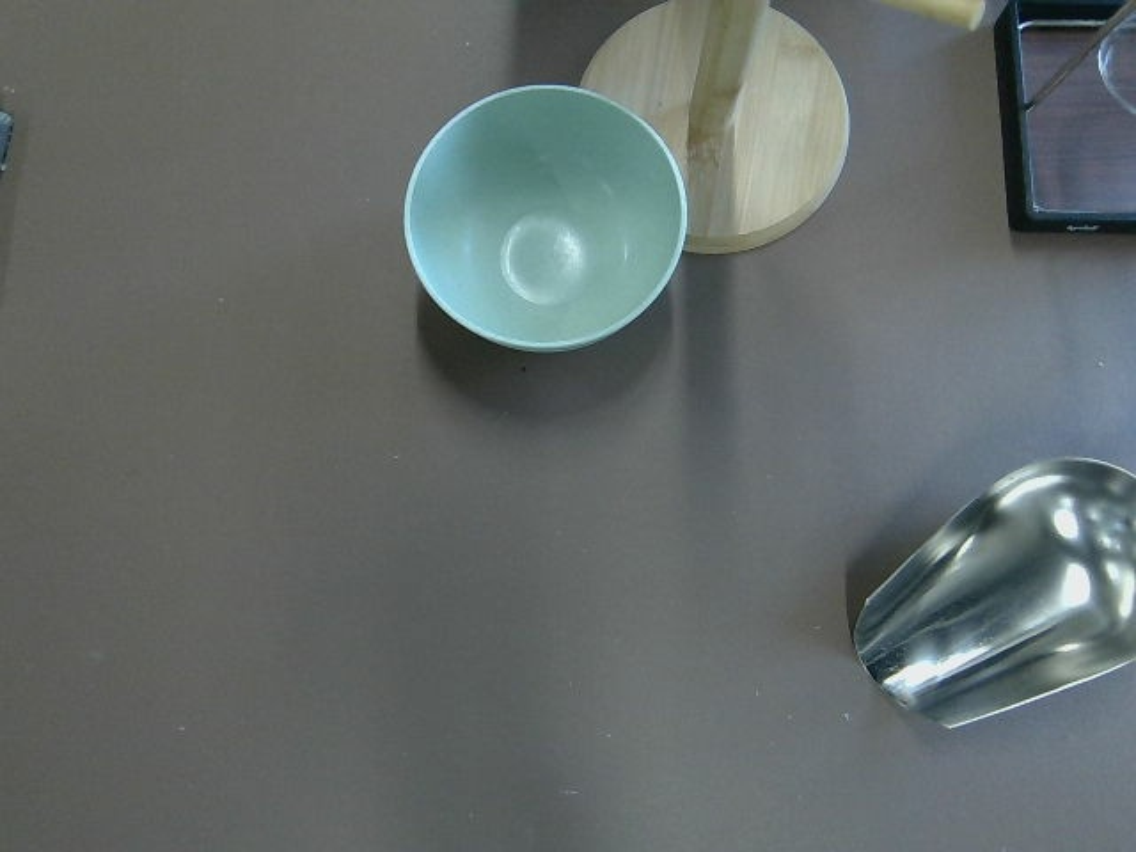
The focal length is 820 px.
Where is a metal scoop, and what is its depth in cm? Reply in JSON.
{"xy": [1005, 595], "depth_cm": 38.2}
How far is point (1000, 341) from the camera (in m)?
0.432
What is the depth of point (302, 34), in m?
0.476
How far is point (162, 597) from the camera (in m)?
0.416
